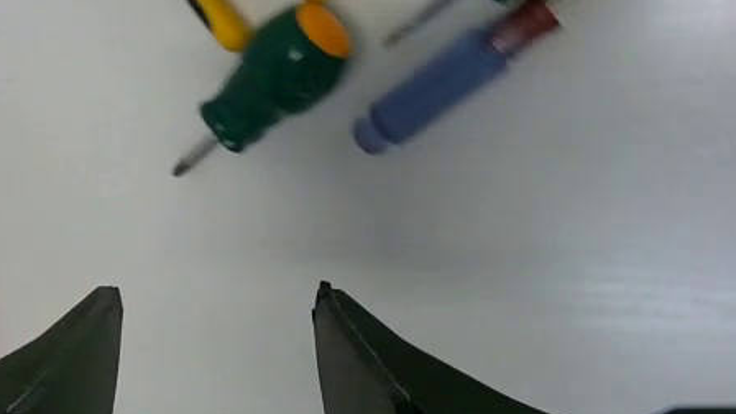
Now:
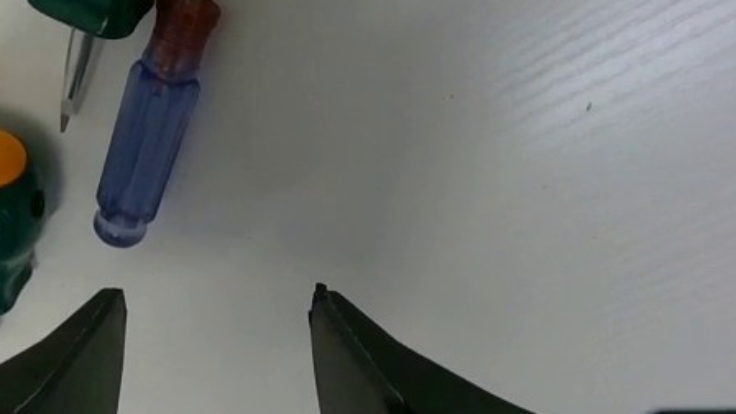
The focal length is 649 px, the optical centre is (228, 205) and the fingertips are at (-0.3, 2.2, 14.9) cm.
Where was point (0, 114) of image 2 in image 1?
[337, 9]
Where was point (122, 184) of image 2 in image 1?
[395, 105]
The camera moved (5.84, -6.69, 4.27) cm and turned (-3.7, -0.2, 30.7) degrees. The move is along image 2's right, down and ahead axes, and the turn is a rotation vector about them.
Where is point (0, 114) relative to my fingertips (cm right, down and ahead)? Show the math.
Same point in image 1: (337, 9)
Lens distortion: small
Without the rotation = (337, 9) rotated by (3.7, 0.2, -30.7) degrees = (213, -66)
Parallax in x = 213 - 0 = 213 px
Pixels from centre = 213 - 228 = -15 px
Depth = (focal length × move right - pixels from centre × move ahead) / parallax = (649 × 5.84 - (-15) × 4.27) / 213 = (3790.16 - (-64.05)) / 213 = 3854.21 / 213 = 18.1 cm
Right of the camera = (x - centre x) × depth / focal length = (0 - 228) × 18.1 / 649 = -6.4 cm
Down from the camera = (y - centre y) × depth / focal length = (114 - 205) × 18.1 / 649 = -2.5 cm
From the fingertips = (right, down, depth) - fingertips = (-6.4, -2.5, 18.1) - (-0.3, 2.2, 14.9) = (-6.1, -4.7, 3.2) cm
Between the fingers? no
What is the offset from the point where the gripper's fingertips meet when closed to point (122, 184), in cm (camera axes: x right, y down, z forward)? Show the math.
Same point in image 1: (395, 105)
Lens distortion: small
Without the rotation = (395, 105) rotated by (3.7, 0.2, -30.7) degrees = (313, -10)
Parallax in y = -10 - 184 = -194 px
Pixels from centre = -10 - 205 = -215 px
Depth = (focal length × move down - pixels from centre × move ahead) / parallax = (649 × (-6.69) - (-215) × 4.27) / (-194) = (-4341.81 - (-918.05)) / (-194) = -3423.76 / (-194) = 17.6 cm
Right of the camera = (x - centre x) × depth / focal length = (122 - 228) × 17.6 / 649 = -2.9 cm
Down from the camera = (y - centre y) × depth / focal length = (184 - 205) × 17.6 / 649 = -0.6 cm
From the fingertips = (right, down, depth) - fingertips = (-2.9, -0.6, 17.6) - (-0.3, 2.2, 14.9) = (-2.6, -2.8, 2.7) cm
Between the fingers? no
